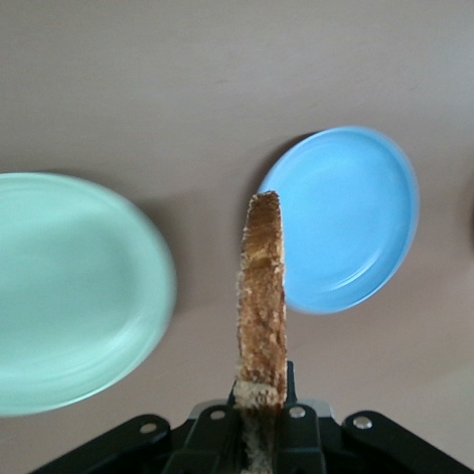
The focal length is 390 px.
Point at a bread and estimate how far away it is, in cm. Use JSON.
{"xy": [261, 382], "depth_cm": 11.7}
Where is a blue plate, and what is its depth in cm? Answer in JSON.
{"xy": [345, 182], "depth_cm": 42.0}
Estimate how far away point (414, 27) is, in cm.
41.3
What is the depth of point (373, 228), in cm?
45.1
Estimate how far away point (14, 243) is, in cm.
30.0
